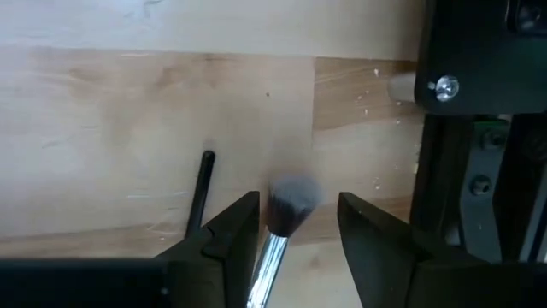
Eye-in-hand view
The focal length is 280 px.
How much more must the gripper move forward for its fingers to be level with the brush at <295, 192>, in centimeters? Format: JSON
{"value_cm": 1.6}
